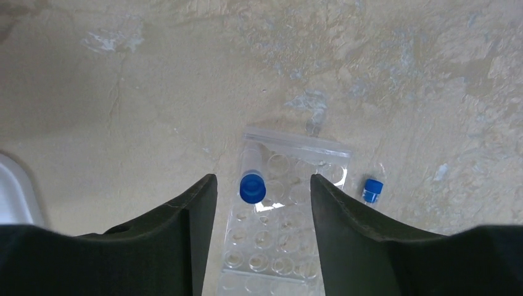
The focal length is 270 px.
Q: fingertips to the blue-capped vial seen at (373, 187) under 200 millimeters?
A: yes
